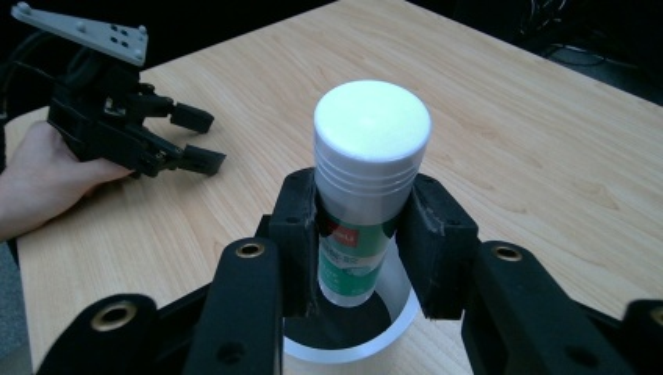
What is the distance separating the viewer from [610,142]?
1.105ft

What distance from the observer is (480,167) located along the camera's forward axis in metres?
0.32

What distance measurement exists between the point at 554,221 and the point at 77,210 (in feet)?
1.39

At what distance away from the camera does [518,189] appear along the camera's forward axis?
304mm

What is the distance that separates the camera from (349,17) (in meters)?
0.55

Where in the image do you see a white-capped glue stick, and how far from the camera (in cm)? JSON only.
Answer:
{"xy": [368, 178], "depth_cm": 7.5}

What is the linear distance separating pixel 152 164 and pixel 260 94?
18.5 cm

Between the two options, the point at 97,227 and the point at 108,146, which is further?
the point at 97,227

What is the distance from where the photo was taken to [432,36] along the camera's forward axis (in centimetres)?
49.6

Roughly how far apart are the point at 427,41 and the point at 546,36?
1.50 m

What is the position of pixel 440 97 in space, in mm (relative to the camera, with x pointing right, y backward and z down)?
(128, -398, -105)

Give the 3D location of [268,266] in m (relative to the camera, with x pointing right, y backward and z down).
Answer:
(-0.012, -0.066, 0.015)

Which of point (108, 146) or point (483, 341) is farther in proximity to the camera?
point (108, 146)

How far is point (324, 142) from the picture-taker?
0.07m

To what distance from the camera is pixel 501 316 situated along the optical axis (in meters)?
0.06

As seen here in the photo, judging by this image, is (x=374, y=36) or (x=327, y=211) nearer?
(x=327, y=211)

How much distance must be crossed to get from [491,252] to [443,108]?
0.34m

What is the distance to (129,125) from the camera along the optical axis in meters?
0.28
